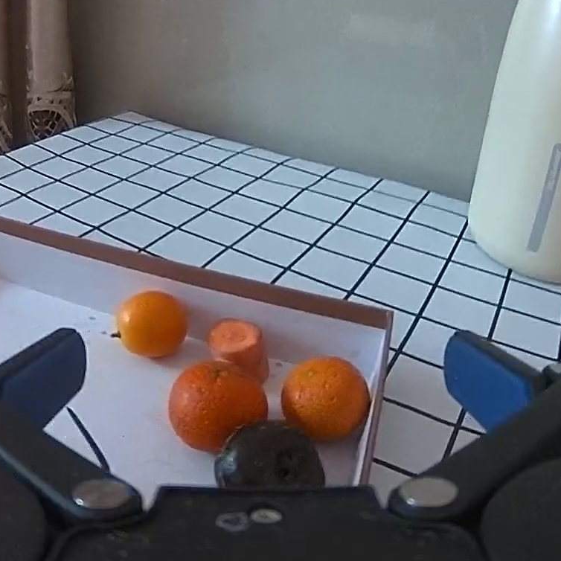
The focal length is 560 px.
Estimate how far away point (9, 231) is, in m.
0.313
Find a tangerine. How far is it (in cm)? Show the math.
Pixel: (150, 321)
Edge pixels: (147, 291), (156, 357)
Apparent size = sqrt((156 - 147)^2 + (357 - 291)^2) = 67 px
True size ≈ 3.4 cm
Distance = focal length * true size / apparent size = 560 * 3.4 / 67 = 28.4 cm
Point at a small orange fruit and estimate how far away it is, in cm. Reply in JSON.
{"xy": [216, 398], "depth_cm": 22.0}
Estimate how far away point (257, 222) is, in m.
0.433
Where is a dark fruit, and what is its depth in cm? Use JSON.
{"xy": [262, 454], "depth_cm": 19.8}
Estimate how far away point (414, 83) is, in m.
0.505
